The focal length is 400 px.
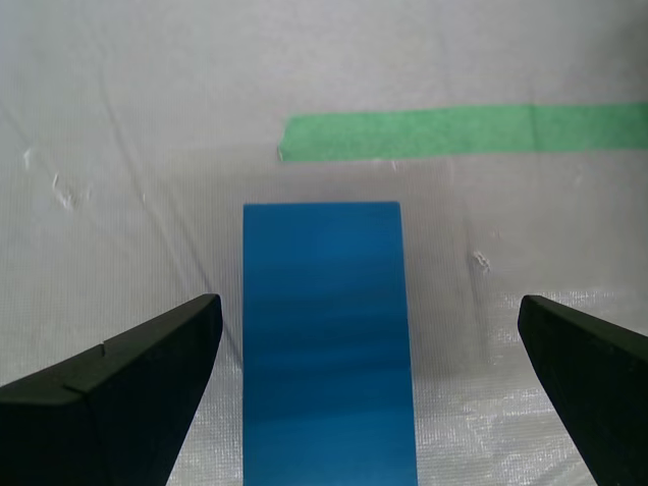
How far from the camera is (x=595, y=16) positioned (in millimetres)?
158

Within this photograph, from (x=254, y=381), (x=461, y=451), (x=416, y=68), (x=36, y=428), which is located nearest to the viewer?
(x=36, y=428)

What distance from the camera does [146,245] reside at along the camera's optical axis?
138mm

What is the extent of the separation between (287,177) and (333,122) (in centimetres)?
2.7

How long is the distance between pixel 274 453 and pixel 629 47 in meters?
0.194

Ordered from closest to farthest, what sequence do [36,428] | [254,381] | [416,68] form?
[36,428]
[254,381]
[416,68]

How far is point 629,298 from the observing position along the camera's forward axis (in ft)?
0.455

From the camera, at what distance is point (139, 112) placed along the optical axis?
0.146 m

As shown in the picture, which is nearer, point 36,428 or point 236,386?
point 36,428

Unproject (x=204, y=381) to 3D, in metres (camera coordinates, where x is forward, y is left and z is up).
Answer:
(0.096, 0.029, -0.033)

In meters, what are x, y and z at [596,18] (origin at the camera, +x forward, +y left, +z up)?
(0.158, -0.109, 0.090)

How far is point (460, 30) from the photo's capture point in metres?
0.155

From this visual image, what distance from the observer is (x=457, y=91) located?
0.494ft

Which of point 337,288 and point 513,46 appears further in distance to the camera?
point 513,46

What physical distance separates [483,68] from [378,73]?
0.041 meters

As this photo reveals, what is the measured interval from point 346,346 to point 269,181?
71 millimetres

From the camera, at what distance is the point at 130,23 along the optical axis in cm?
15.2

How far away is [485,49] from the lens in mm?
154

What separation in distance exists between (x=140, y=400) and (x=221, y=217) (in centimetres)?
7.9

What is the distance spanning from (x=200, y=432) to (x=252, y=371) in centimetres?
5.1

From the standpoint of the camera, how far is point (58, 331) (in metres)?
0.132

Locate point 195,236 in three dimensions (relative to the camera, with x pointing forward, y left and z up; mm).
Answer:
(139, 44, 2)

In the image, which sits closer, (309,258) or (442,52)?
(309,258)
